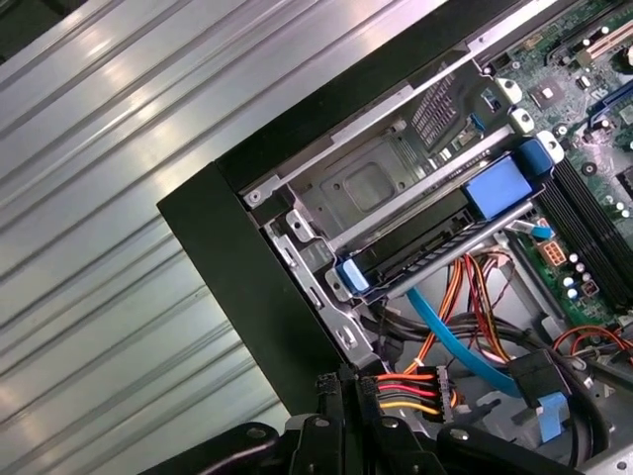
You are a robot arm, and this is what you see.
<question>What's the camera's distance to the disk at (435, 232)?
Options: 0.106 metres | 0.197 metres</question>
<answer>0.197 metres</answer>
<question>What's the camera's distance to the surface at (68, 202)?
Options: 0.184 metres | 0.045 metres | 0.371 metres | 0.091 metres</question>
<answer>0.371 metres</answer>
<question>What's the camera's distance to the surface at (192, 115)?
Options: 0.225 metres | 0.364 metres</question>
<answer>0.364 metres</answer>
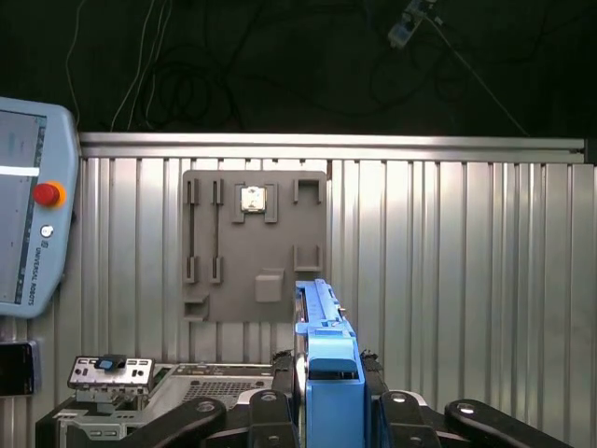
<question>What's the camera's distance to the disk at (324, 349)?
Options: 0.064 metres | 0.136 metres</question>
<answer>0.136 metres</answer>
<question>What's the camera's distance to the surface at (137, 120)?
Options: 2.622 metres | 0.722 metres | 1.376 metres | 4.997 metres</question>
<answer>1.376 metres</answer>
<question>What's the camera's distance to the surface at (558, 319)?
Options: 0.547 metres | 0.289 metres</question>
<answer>0.547 metres</answer>
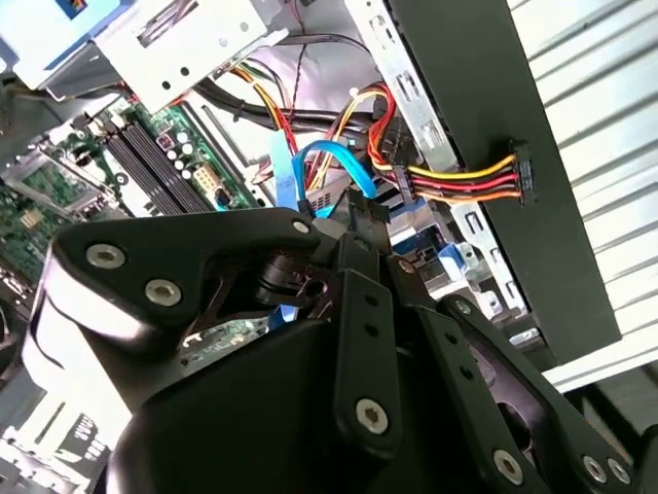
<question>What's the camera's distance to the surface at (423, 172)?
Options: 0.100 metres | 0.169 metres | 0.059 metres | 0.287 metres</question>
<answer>0.169 metres</answer>
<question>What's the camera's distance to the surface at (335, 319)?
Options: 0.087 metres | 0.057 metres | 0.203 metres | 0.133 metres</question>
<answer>0.087 metres</answer>
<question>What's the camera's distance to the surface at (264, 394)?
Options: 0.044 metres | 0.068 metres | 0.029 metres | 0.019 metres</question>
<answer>0.068 metres</answer>
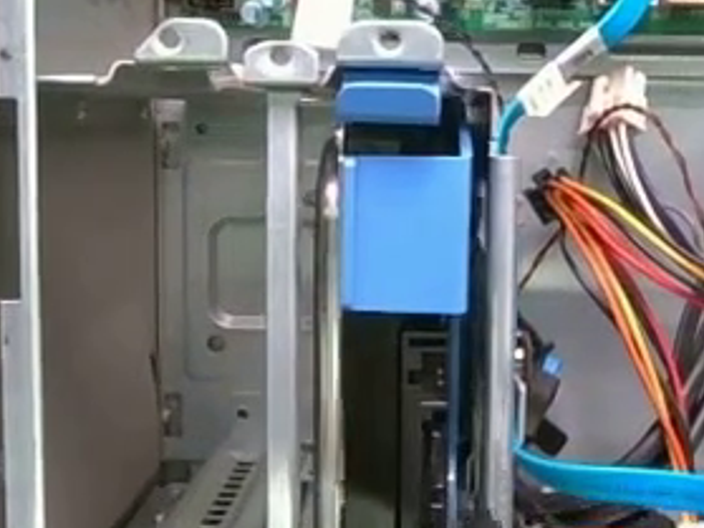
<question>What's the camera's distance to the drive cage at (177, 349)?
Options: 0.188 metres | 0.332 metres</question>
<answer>0.332 metres</answer>
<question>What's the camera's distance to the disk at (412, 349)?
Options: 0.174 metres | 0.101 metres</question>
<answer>0.174 metres</answer>
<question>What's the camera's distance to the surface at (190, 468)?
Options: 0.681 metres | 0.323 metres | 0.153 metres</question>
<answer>0.323 metres</answer>
